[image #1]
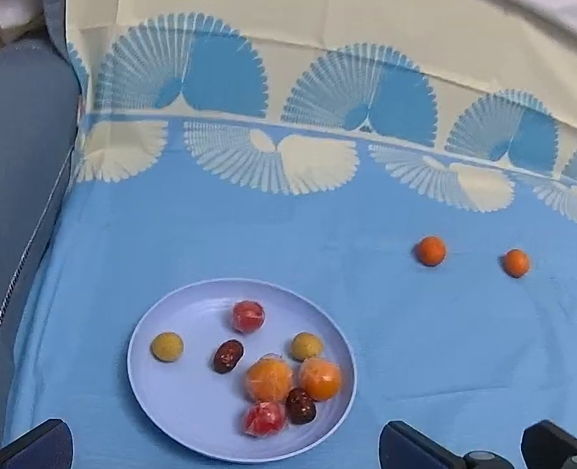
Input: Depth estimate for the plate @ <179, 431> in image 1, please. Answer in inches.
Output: 13.4 inches
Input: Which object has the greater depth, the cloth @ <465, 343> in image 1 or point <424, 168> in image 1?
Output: point <424, 168> in image 1
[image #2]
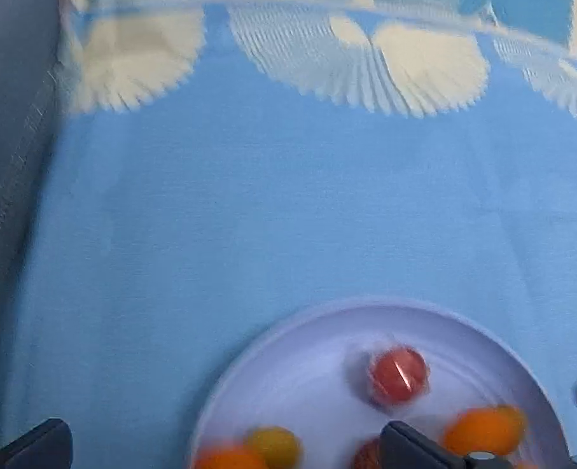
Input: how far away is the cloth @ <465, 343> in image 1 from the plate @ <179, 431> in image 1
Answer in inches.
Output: 12.5 inches
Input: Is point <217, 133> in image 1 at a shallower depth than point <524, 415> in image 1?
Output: nope
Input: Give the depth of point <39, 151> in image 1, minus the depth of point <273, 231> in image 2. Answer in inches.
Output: 7.0 inches
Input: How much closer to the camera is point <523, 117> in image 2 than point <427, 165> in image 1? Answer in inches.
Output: 14.4 inches
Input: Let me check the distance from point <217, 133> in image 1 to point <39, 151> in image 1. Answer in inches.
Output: 11.7 inches
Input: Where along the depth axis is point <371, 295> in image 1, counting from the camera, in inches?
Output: 20.6 inches
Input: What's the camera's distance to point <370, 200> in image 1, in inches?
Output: 26.6 inches
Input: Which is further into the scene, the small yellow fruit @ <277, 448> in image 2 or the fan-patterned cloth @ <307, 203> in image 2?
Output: the fan-patterned cloth
